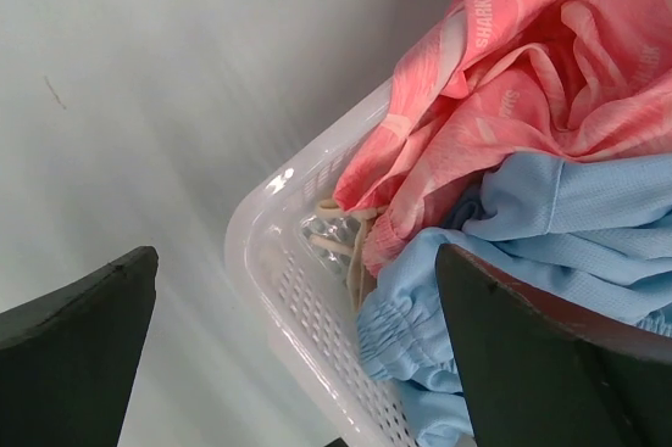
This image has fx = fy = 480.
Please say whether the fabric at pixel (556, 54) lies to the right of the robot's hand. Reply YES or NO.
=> YES
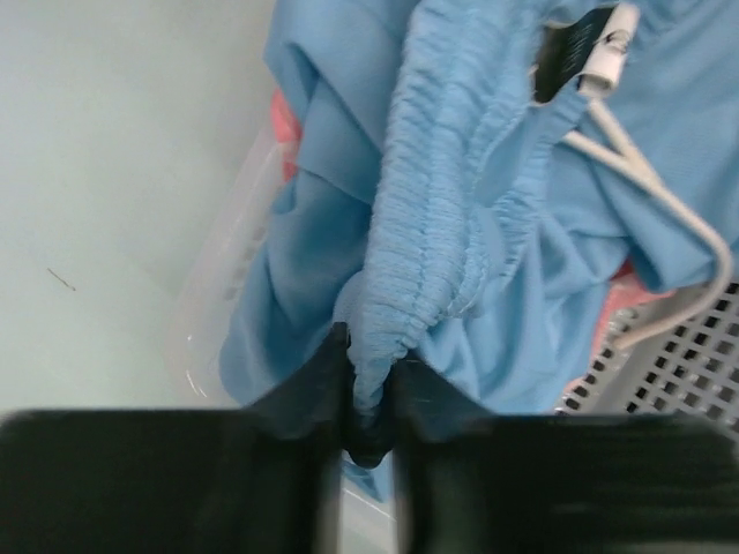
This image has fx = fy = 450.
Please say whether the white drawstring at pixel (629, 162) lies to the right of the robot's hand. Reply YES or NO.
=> YES
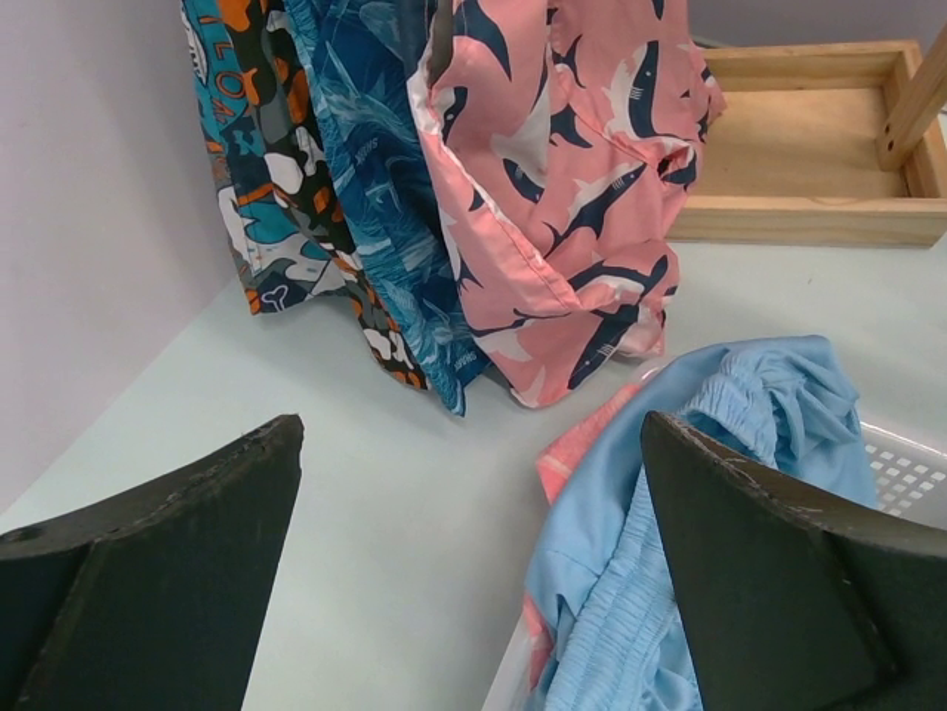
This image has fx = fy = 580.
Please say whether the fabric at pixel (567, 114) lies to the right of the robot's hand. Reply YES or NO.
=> YES
